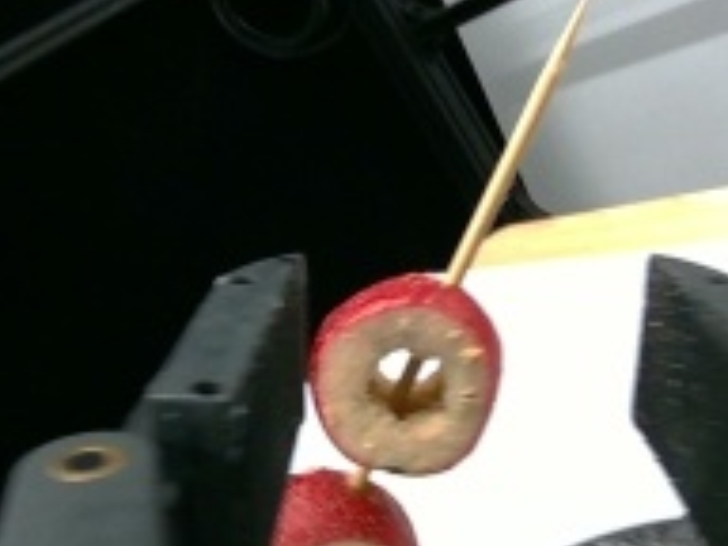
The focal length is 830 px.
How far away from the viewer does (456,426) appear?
10.2cm

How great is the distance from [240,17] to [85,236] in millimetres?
521

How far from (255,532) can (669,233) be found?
488 millimetres

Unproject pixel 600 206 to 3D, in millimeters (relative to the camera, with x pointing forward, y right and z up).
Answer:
(1927, 563, 157)

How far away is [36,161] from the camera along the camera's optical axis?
134.4 cm

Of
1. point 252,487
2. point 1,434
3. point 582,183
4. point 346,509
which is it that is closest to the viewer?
point 252,487

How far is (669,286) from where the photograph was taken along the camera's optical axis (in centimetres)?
9.4

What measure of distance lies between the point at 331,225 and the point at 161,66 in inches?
17.11

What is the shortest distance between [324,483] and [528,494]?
0.802ft

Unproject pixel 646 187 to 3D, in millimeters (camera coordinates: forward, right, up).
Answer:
(1830, 640, 193)

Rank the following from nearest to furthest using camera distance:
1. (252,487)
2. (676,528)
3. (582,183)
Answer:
(252,487) < (676,528) < (582,183)

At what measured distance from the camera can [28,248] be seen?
133.4 cm

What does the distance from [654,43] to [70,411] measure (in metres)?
1.29

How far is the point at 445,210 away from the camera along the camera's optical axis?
1755 millimetres

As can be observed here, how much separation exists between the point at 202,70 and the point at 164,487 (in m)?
1.52

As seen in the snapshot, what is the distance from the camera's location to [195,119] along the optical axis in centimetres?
150.6

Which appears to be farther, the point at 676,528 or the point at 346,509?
the point at 676,528

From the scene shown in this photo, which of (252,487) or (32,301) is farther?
(32,301)

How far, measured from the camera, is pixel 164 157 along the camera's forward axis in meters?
1.47

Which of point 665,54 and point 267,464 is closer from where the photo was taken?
point 267,464

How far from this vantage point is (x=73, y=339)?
4.474 ft

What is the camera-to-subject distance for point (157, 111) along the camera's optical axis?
1.47 metres

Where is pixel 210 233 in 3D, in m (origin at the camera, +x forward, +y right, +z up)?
(1.509, -0.276, 0.072)
